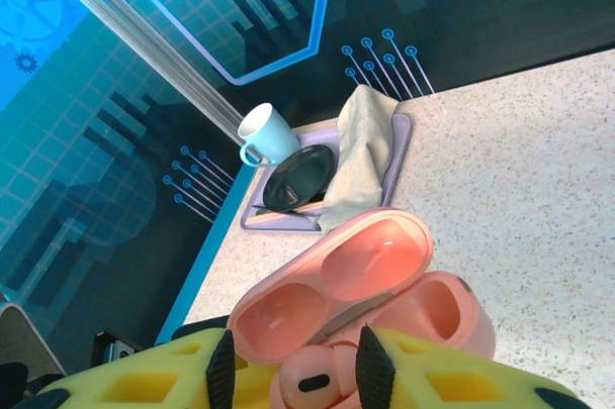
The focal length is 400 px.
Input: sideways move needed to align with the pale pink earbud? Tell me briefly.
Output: Best guess: 0.5 cm right.
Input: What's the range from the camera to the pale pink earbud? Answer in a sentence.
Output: The camera is 10.4 cm from the pale pink earbud.
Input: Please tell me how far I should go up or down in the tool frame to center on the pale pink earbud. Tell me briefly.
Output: 1.5 cm down.
